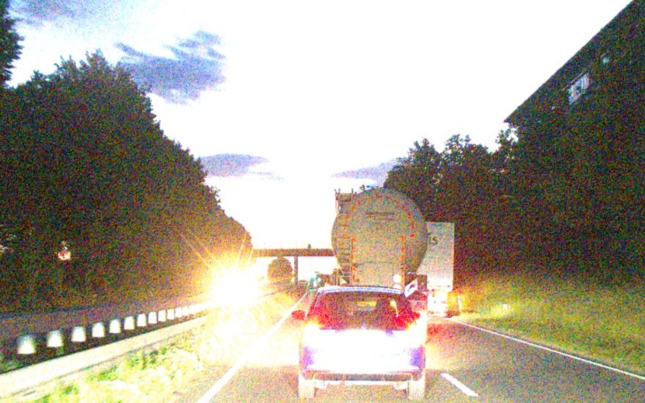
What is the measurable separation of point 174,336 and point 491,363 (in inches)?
260

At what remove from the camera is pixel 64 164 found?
66735mm

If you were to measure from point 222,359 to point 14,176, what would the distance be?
4587 cm

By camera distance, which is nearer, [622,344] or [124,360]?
[124,360]

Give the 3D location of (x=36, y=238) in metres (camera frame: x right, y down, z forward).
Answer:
(-15.85, 1.96, 68.19)

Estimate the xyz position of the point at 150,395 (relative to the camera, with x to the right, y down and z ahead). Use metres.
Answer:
(-2.00, 2.15, 14.20)

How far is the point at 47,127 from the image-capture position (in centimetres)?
7502

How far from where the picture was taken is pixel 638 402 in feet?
53.1

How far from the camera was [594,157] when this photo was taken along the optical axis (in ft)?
179

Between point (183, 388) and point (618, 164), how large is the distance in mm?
39532

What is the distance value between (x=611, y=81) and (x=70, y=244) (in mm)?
39659

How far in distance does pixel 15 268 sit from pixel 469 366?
157ft

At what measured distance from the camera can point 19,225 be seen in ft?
216

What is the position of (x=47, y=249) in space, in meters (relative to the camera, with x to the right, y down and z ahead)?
(-16.74, 2.76, 75.08)

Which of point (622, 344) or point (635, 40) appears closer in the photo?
point (622, 344)

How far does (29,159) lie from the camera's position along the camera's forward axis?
6601 cm

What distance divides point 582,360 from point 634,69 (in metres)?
29.3

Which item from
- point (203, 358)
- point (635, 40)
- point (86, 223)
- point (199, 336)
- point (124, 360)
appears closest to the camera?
point (124, 360)

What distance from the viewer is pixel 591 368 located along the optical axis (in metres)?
22.9

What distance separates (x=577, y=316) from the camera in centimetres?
3927

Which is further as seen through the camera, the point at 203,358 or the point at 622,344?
the point at 622,344

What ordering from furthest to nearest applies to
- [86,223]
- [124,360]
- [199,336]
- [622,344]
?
[86,223] → [622,344] → [199,336] → [124,360]

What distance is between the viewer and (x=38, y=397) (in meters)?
10.5
